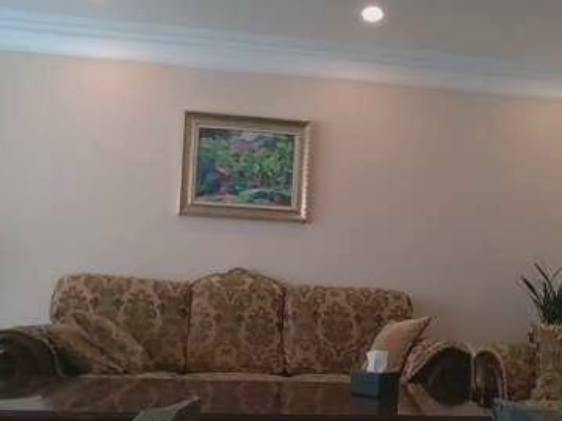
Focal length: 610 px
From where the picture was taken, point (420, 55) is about 409.1 centimetres away.
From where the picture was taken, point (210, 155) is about 389.2 centimetres away.
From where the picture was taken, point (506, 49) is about 399.4 centimetres away.
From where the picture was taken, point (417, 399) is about 201.8 centimetres away.
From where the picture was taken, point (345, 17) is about 372.7 centimetres away.
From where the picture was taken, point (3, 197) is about 374.2 centimetres away.
